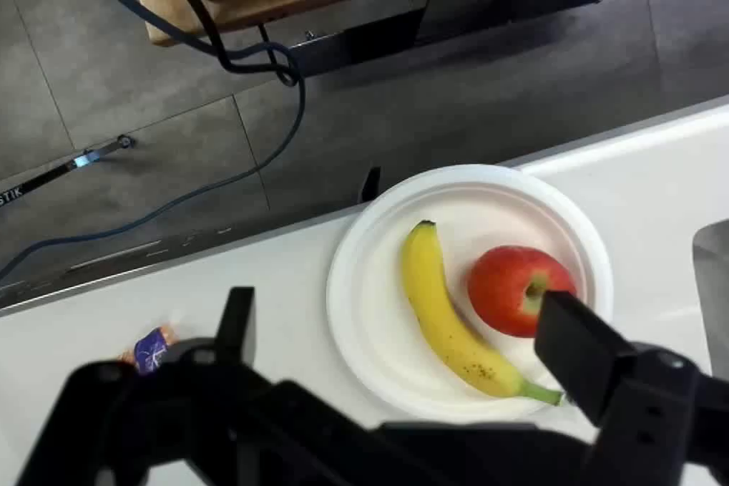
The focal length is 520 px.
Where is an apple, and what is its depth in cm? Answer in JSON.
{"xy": [512, 286], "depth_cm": 38.5}
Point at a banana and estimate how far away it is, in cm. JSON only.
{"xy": [444, 323], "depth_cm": 43.1}
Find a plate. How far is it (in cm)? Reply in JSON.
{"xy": [362, 358], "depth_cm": 46.8}
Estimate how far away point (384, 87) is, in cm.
128.5
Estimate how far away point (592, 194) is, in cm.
41.6
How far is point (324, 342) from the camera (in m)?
0.481
